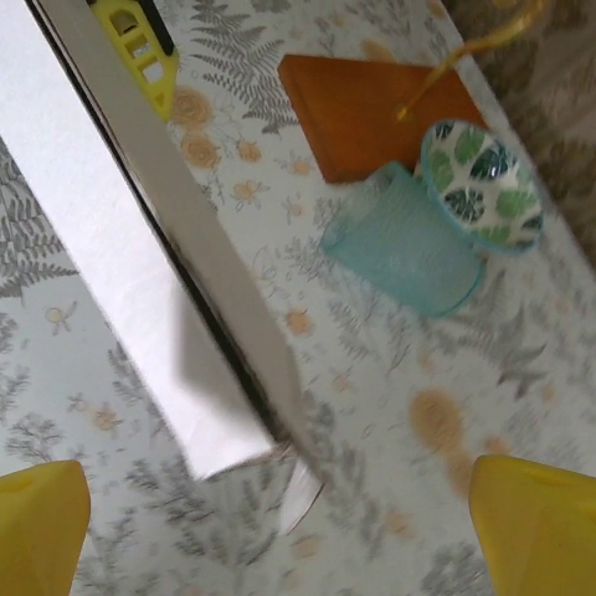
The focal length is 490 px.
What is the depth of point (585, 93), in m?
0.487
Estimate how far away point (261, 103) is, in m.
0.397
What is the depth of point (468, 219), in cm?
42.3
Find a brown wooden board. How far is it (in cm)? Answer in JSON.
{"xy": [347, 102], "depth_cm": 41.3}
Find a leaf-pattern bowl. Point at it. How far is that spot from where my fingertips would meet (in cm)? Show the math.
Where the fingertips would meet: pixel (280, 482), depth ≈ 9.3 cm
Leaf-pattern bowl: pixel (484, 186), depth ≈ 42.7 cm
Ahead = object depth - fingertip depth = 42.7 - 9.3 = 33.4 cm
Right of the fingertips ≈ 18.5 cm
Down from the fingertips ≈ -13.3 cm
Total distance = sqrt(ahead^2 + right^2 + down^2) = sqrt(33.4^2 + 18.5^2 + (-13.3)^2) = 40.4 cm
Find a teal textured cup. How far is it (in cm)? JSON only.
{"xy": [390, 232], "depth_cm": 30.2}
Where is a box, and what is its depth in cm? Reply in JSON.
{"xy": [148, 245], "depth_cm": 11.9}
